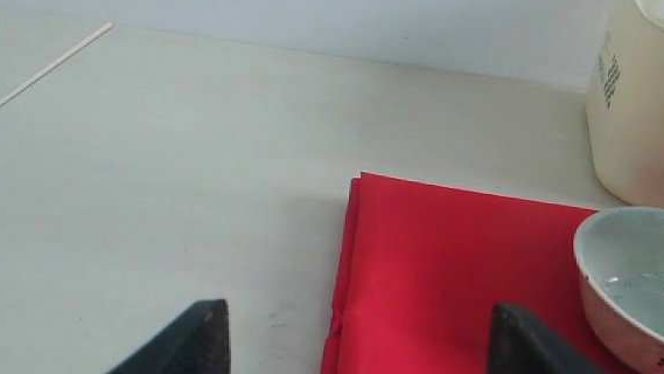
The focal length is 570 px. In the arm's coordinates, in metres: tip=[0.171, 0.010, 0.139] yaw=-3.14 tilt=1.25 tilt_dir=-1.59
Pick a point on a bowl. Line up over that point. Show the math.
Bowl: at (656, 267)
Spot straight below the gripper: below the picture
Error right in the picture ~ 0.197 m
Error up in the picture ~ 0.182 m
Picture right, in the arm's axes = (cos(yaw), sin(yaw)) = (cos(-3.14), sin(-3.14)) = (-1.000, -0.002)
Picture up, in the arm's axes = (-sin(yaw), cos(yaw)) = (0.002, -1.000)
Move = error right * picture right + error up * picture up = 0.197 * (-1.000, -0.002) + 0.182 * (0.002, -1.000) = (-0.197, -0.182) m
Target = tip + move = (0.171, 0.010) + (-0.197, -0.182) = (-0.026, -0.172) m
Length of the move = sqrt((-0.197)**2 + (-0.182)**2) = 0.268 m
Lined up before the move (within 0.02 m)? 0.268 >= 0.02, so no
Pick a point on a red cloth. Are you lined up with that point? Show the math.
Red cloth: at (433, 255)
Spot straight below the gripper: below the picture
Error right in the picture ~ 0.059 m
Error up in the picture ~ 0.193 m
Picture right, in the arm's axes = (cos(yaw), sin(yaw)) = (cos(-3.14), sin(-3.14)) = (-1.000, -0.002)
Picture up, in the arm's axes = (-sin(yaw), cos(yaw)) = (0.002, -1.000)
Move = error right * picture right + error up * picture up = 0.059 * (-1.000, -0.002) + 0.193 * (0.002, -1.000) = (-0.059, -0.193) m
Target = tip + move = (0.171, 0.010) + (-0.059, -0.193) = (0.112, -0.183) m
Length of the move = sqrt((-0.059)**2 + (-0.193)**2) = 0.202 m
Lined up (within 0.02 m)? 0.202 >= 0.02, so no
